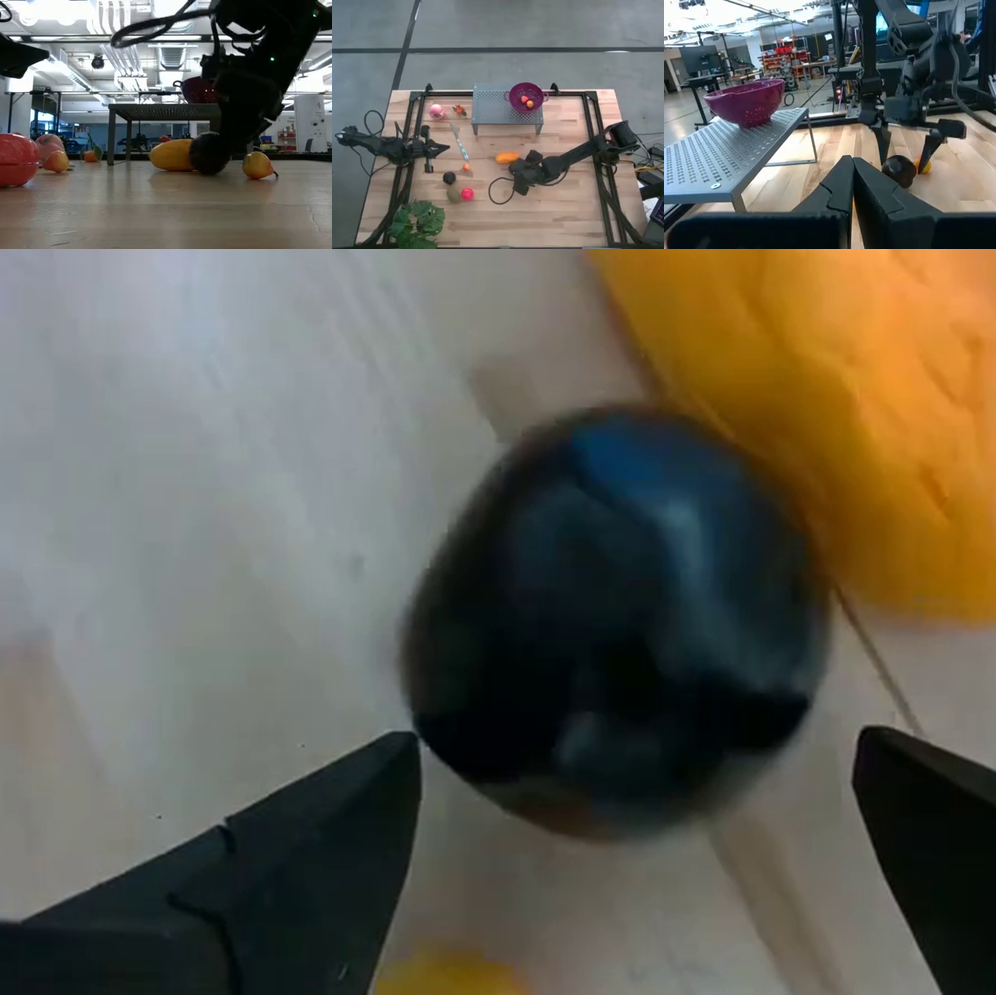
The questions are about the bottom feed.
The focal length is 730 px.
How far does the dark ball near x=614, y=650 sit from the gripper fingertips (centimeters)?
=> 2.6 centimeters.
